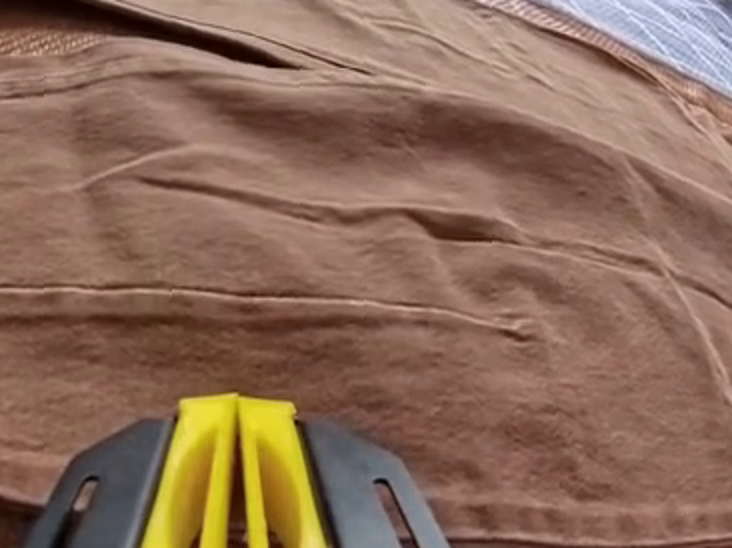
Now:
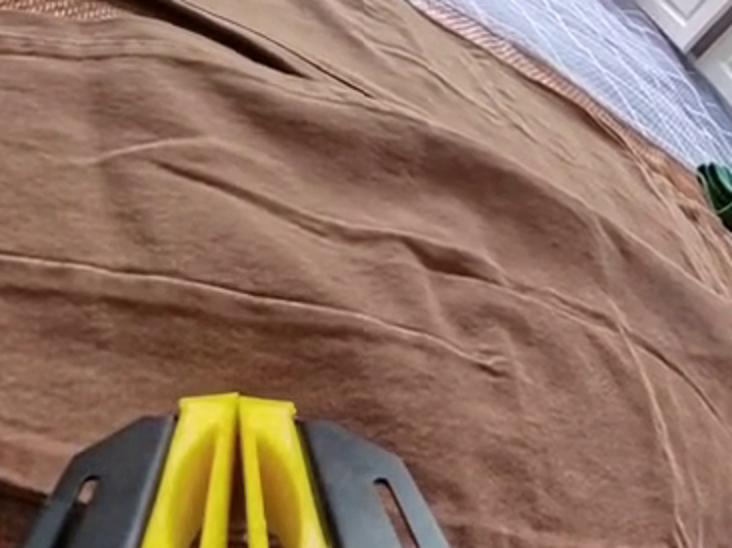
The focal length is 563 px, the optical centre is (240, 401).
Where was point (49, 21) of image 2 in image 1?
[32, 60]
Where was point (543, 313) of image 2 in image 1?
[572, 266]
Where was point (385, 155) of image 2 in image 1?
[379, 128]
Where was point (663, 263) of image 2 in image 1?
[707, 196]
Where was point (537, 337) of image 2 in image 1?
[567, 293]
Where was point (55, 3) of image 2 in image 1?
[38, 41]
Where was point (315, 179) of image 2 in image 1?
[304, 165]
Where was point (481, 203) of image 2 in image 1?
[492, 161]
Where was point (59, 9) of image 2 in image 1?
[42, 46]
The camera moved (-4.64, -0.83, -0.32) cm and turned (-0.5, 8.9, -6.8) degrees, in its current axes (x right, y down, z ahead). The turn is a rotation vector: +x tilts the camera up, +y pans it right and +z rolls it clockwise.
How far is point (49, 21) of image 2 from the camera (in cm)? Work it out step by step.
In image 1: (32, 60)
Lens distortion: too large to triangulate
Depth by eye ≈ 37.1 cm
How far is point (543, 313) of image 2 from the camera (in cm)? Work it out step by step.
In image 1: (572, 266)
Lens distortion: too large to triangulate
Depth by eye ≈ 42.3 cm
